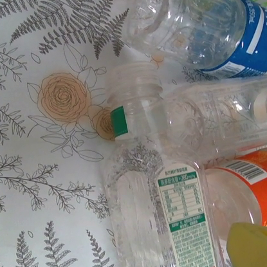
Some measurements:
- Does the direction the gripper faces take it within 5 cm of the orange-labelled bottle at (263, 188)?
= No.
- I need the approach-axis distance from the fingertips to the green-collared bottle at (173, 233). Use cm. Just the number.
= 3.6
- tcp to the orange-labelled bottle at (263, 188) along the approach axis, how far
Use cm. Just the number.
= 7.1
